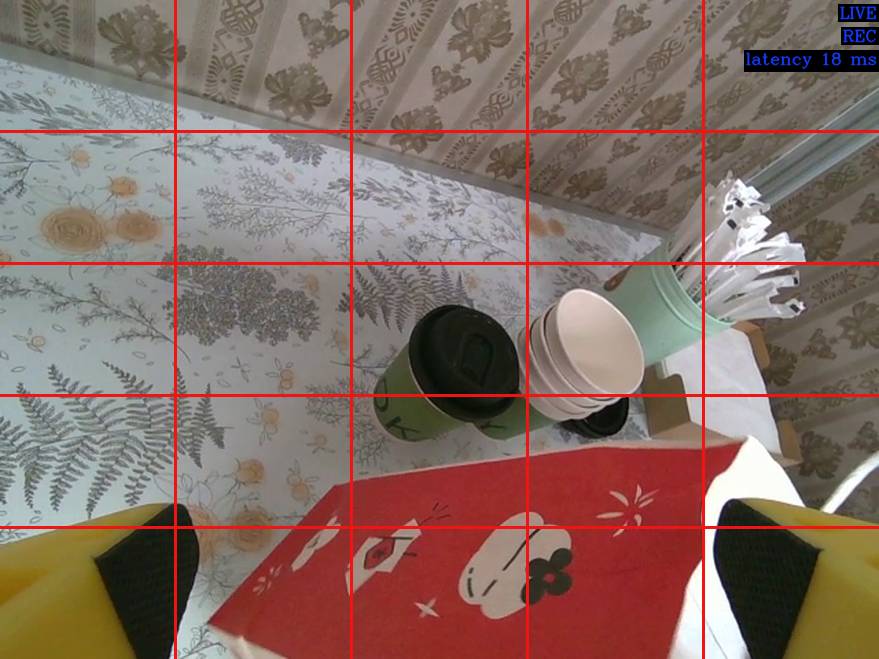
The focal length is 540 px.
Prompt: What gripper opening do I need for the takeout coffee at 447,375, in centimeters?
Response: I'd put it at 7.9 centimeters.

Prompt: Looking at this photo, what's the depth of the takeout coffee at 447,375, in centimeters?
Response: Roughly 35.4 centimeters from the viewpoint.

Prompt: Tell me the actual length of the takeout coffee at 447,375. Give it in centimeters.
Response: I'd guess 11.8 centimeters.

